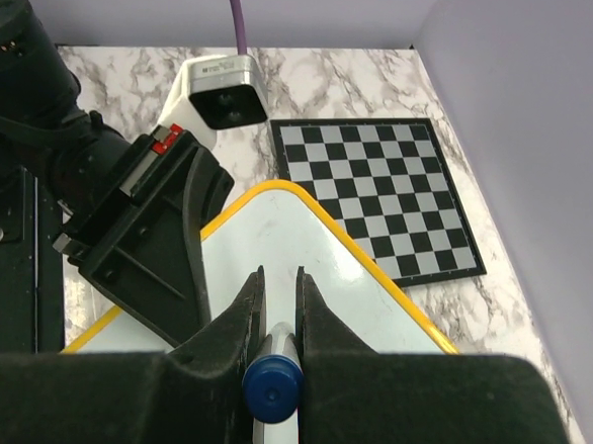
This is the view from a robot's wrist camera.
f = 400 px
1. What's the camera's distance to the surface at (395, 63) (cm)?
84.4 centimeters
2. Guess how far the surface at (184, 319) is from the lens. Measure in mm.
217 millimeters
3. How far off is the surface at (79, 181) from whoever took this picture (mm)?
242 millimeters
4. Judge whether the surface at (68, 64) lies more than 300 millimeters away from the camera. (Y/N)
Y
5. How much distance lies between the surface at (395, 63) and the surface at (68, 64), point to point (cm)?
62.1 centimeters
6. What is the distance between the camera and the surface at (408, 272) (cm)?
62.2 centimeters
